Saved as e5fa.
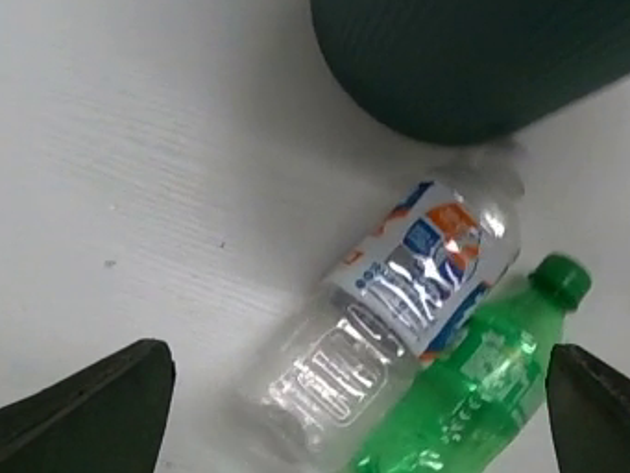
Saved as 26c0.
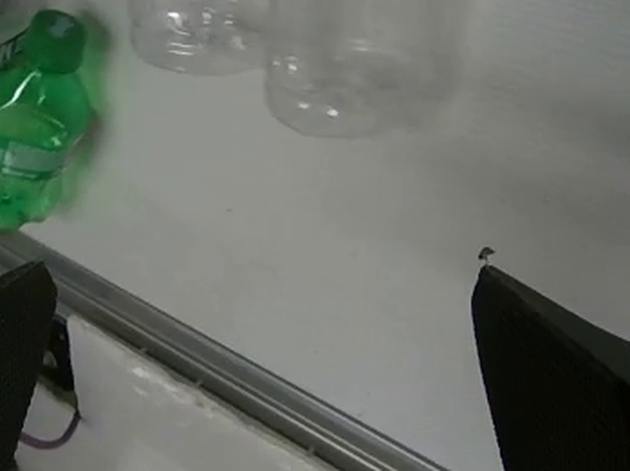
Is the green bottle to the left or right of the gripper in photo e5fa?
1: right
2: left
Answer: 1
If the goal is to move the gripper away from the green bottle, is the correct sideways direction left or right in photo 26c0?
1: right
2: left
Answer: 1
